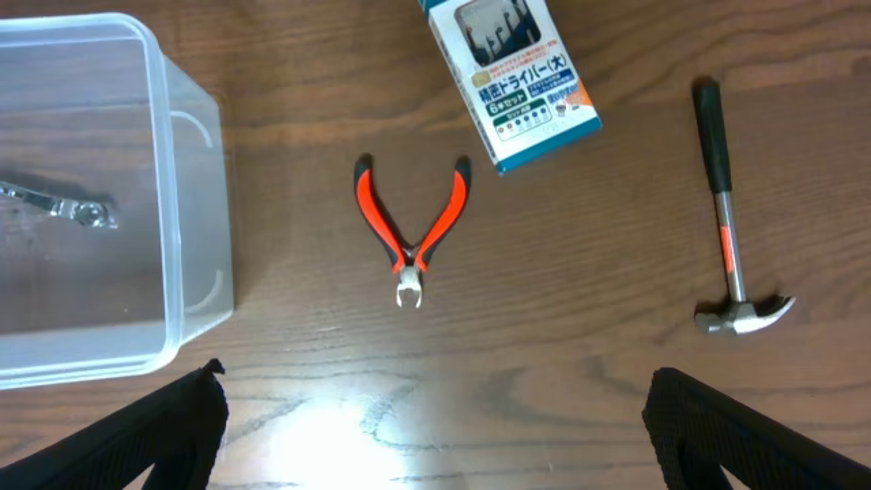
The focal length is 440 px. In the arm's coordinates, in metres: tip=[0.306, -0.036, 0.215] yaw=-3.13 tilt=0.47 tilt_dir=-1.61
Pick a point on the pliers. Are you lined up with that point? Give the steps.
Pliers: at (410, 263)
Spot straight below the gripper: (424, 305)
Error right in the image: about -0.011 m
Error up in the image: about 0.030 m
Image right, in the arm's axes = (cos(yaw), sin(yaw)) = (cos(-3.13), sin(-3.13)) = (-1.000, -0.012)
Image up, in the arm's axes = (-sin(yaw), cos(yaw)) = (0.012, -1.000)
Move = error right * image right + error up * image up = -0.011 * (-1.000, -0.012) + 0.030 * (0.012, -1.000) = (0.011, -0.030) m
Goal = tip + move = (0.306, -0.036) + (0.011, -0.030) = (0.317, -0.066) m
Length of the move = sqrt(0.011^2 + (-0.030)^2) = 0.032 m
Lined up (within 0.02 m)? 0.032 >= 0.02, so no
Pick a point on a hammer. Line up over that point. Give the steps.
Hammer: at (742, 319)
Spot straight below the gripper: (424, 305)
Error right in the image: about 0.224 m
Error up in the image: about -0.008 m
Image right, in the arm's axes = (cos(yaw), sin(yaw)) = (cos(-3.13), sin(-3.13)) = (-1.000, -0.012)
Image up, in the arm's axes = (-sin(yaw), cos(yaw)) = (0.012, -1.000)
Move = error right * image right + error up * image up = 0.224 * (-1.000, -0.012) + (-0.008) * (0.012, -1.000) = (-0.224, 0.005) m
Goal = tip + move = (0.306, -0.036) + (-0.224, 0.005) = (0.082, -0.031) m
Length of the move = sqrt((-0.224)^2 + 0.005^2) = 0.224 m
Lined up before moving (within 0.02 m)? 0.224 >= 0.02, so no
